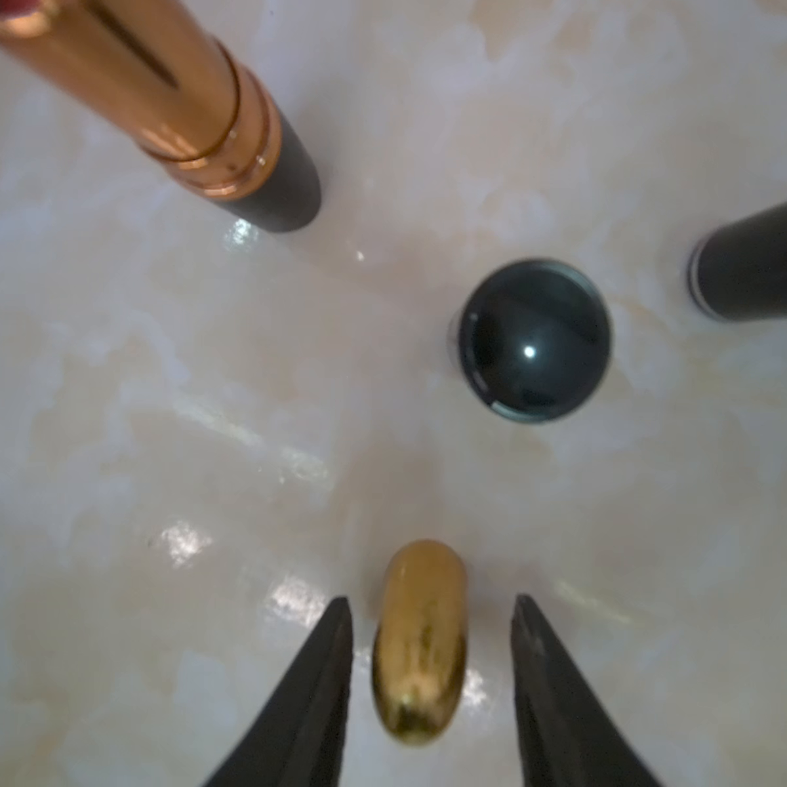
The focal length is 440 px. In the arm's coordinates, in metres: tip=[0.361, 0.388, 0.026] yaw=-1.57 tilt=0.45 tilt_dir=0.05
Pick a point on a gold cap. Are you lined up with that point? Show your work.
Gold cap: at (419, 654)
Where the gripper would land: (433, 628)
Gap right in the picture ≈ -0.002 m
Gap up in the picture ≈ 0.007 m (as if seen from straight overhead; perspective puts the point's pixel below the landing spot)
Picture right, in the arm's axes = (cos(yaw), sin(yaw)) = (cos(-1.57), sin(-1.57)) = (0.001, -1.000)
Picture up, in the arm's axes = (-sin(yaw), cos(yaw)) = (1.000, 0.001)
Move = gap right × picture right + gap up × picture up = -0.002 × (0.001, -1.000) + 0.007 × (1.000, 0.001) = (0.007, 0.002) m
Target = tip + move = (0.361, 0.388) + (0.007, 0.002) = (0.368, 0.390) m
Distance to move = √(0.007² + 0.002²) = 0.007 m
Lined up (within 0.02 m)? 0.007 < 0.02, so yes
